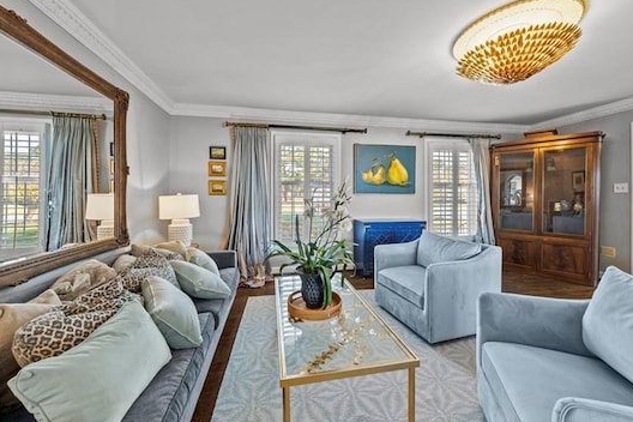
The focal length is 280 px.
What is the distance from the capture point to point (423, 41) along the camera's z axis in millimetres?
2130

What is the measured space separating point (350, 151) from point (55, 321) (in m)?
3.87

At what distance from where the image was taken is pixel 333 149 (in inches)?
168

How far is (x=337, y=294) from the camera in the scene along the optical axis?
2072 millimetres

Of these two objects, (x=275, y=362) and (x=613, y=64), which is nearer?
(x=275, y=362)

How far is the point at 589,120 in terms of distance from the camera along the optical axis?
4075 millimetres

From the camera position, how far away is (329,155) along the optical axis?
428 centimetres

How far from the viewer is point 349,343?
1.53m

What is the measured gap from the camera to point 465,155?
4773mm

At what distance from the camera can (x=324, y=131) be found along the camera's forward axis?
4177 mm

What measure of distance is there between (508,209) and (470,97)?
2.22 m

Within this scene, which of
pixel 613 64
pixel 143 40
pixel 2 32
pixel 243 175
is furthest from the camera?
pixel 243 175

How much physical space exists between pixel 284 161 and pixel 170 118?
1641 mm

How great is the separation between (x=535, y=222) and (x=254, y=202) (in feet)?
13.8

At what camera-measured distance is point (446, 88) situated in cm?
311

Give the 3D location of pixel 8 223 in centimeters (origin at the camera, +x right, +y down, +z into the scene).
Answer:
(-167, 7, 150)

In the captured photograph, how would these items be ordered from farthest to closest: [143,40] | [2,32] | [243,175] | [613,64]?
[243,175], [613,64], [143,40], [2,32]

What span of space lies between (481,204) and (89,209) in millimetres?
5171

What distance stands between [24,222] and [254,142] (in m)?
2.66

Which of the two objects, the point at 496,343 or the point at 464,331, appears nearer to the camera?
the point at 496,343

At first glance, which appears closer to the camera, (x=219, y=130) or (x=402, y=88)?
(x=402, y=88)

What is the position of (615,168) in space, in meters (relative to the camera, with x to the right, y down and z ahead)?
(3.98, -0.57, 3.76)

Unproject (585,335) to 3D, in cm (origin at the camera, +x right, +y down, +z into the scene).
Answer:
(127, 59, 135)
